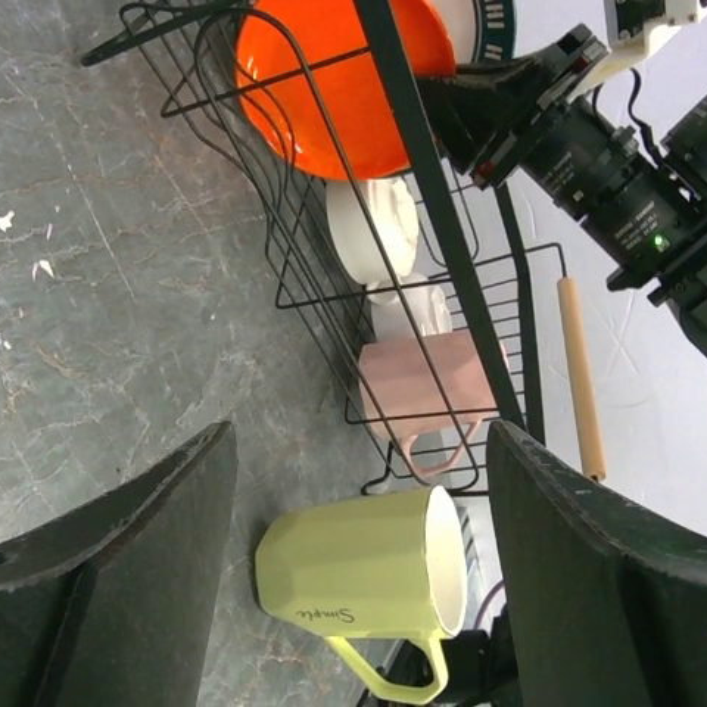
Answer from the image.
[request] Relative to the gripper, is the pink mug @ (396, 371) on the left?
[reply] No.
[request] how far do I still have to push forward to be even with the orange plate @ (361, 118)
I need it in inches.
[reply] About 13.6 inches.
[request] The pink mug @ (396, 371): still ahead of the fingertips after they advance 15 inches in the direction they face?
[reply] No.
